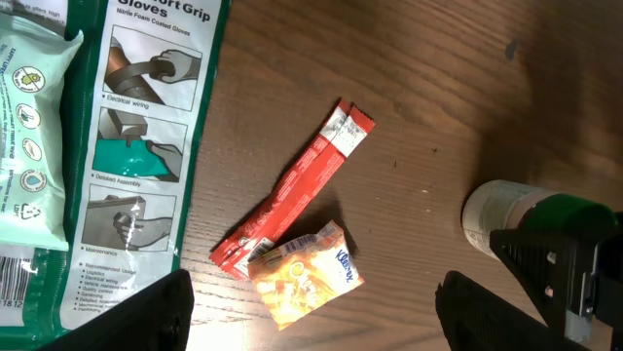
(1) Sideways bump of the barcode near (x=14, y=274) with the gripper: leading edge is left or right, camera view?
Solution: left
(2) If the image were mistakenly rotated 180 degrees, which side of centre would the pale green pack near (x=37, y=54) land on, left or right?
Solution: right
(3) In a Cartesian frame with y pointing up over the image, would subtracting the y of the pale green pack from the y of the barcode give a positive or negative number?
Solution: negative
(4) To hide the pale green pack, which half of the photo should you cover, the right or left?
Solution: left
